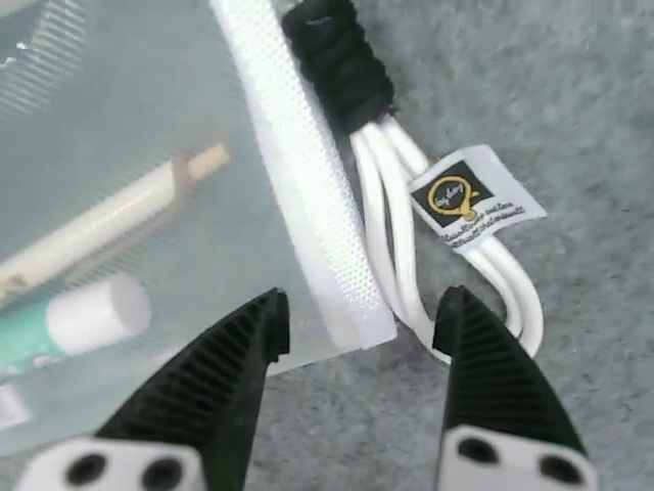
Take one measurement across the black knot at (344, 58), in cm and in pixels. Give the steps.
Actual span ≈ 1.8 cm
Endpoints: (305, 78), (369, 46)
Apparent span = √((369 - 305)² + (78 - 46)²) = 72 px
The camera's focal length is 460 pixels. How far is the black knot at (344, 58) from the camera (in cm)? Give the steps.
Depth = focal length × actual span / apparent span = 460 × 1.8 / 72 = 11.5 cm
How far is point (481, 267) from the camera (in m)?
0.14
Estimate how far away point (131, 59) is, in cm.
12.1
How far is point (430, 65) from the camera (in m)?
0.12
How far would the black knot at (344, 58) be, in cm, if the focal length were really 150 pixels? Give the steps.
Depth = focal length × actual span / apparent span = 150 × 1.8 / 72 = 3.8 cm
